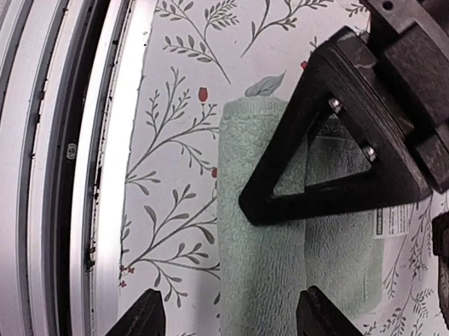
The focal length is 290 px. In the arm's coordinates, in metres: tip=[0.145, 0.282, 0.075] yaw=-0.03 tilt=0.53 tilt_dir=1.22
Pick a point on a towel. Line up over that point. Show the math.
Towel: pixel (262, 266)
Going straight down, the gripper lands at: (208, 252)
Gap right in the image ≈ 0.021 m
Gap up in the image ≈ 0.002 m
Image right, in the arm's axes = (cos(yaw), sin(yaw)) = (cos(-0.03), sin(-0.03)) = (1.000, -0.030)
Image up, in the arm's axes = (-sin(yaw), cos(yaw)) = (0.030, 1.000)
Move = gap right × image right + gap up × image up = 0.021 × (1.000, -0.030) + 0.002 × (0.030, 1.000) = (0.021, 0.001) m
Target = tip + move = (0.145, 0.282) + (0.021, 0.001) = (0.166, 0.283) m
Length of the move = √(0.021² + 0.001²) = 0.021 m
Lined up before the move (within 0.02 m)? 0.021 ≥ 0.02, so no
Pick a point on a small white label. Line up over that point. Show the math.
Small white label: pixel (391, 223)
Going straight down, the gripper lands at: (208, 252)
Gap right in the image ≈ 0.130 m
Gap up in the image ≈ 0.005 m
Image right, in the arm's axes = (cos(yaw), sin(yaw)) = (cos(-0.03), sin(-0.03)) = (1.000, -0.030)
Image up, in the arm's axes = (-sin(yaw), cos(yaw)) = (0.030, 1.000)
Move = gap right × image right + gap up × image up = 0.130 × (1.000, -0.030) + 0.005 × (0.030, 1.000) = (0.130, 0.001) m
Target = tip + move = (0.145, 0.282) + (0.130, 0.001) = (0.275, 0.283) m
Length of the move = √(0.130² + 0.001²) = 0.130 m
Lined up before the move (within 0.02 m)? 0.130 ≥ 0.02, so no
